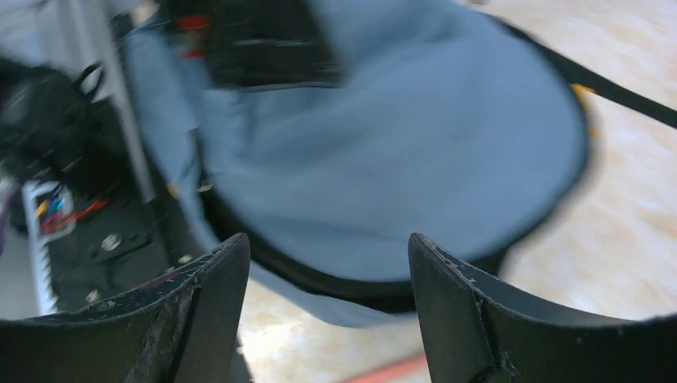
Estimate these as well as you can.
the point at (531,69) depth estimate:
28.8 cm
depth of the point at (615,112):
41.2 cm
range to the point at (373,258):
23.9 cm
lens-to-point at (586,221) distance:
36.5 cm
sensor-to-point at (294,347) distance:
32.5 cm
